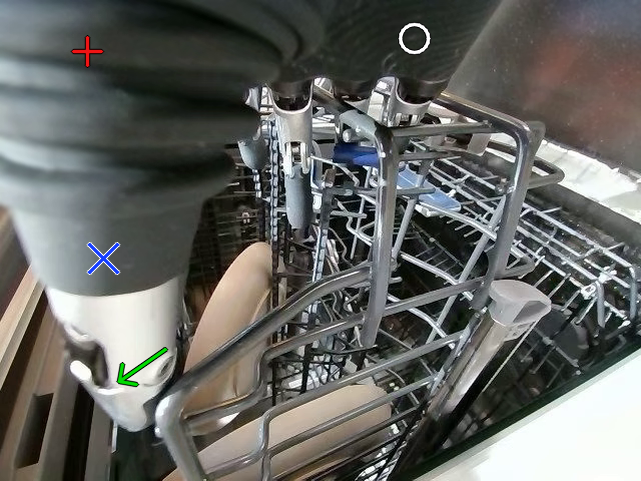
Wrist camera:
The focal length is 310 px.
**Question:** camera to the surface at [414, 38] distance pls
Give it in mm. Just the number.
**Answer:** 62

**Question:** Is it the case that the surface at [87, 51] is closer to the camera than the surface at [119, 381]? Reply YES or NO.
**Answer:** YES

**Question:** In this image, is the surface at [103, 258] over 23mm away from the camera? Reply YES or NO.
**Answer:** YES

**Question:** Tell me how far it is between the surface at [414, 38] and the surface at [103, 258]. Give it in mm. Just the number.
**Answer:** 71

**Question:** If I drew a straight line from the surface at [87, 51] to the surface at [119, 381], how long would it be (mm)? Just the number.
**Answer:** 70

